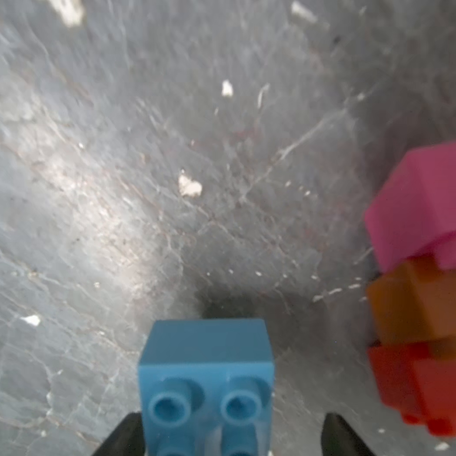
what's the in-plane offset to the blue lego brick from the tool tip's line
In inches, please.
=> left 0.3 inches, up 1.5 inches
